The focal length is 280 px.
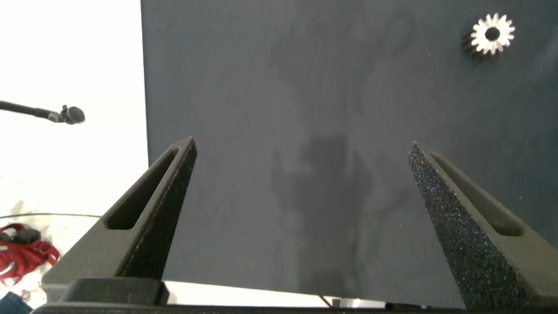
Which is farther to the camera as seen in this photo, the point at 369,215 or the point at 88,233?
the point at 369,215

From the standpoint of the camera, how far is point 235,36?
1.252 ft

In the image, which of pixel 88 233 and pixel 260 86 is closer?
pixel 88 233

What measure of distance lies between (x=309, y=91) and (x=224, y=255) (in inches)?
10.25

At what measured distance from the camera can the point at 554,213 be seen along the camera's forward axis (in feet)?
1.09

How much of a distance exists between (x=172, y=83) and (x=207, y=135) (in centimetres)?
9.1

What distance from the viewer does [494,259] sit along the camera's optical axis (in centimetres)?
7.3

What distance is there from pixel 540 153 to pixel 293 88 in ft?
1.00

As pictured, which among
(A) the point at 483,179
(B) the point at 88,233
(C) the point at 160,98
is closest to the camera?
(B) the point at 88,233

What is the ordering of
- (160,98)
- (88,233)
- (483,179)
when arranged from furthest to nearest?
(160,98)
(483,179)
(88,233)

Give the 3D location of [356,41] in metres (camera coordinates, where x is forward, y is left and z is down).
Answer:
(0.356, -0.098, -0.146)

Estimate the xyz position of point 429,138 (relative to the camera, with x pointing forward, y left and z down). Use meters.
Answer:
(0.350, -0.187, -0.023)

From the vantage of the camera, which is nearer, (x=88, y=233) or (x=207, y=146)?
(x=88, y=233)

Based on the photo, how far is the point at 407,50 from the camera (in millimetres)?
346

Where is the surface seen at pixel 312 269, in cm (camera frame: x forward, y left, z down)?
(38.9, -4.6, 15.5)

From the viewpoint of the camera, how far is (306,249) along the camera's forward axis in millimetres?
388

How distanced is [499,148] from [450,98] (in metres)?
0.08

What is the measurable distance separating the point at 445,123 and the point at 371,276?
219 millimetres

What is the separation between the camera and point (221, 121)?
0.39 metres

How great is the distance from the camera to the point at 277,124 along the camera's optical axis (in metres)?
0.38

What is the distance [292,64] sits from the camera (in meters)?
0.37

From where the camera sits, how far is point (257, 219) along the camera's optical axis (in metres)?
0.40

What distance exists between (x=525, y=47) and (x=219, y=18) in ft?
1.23
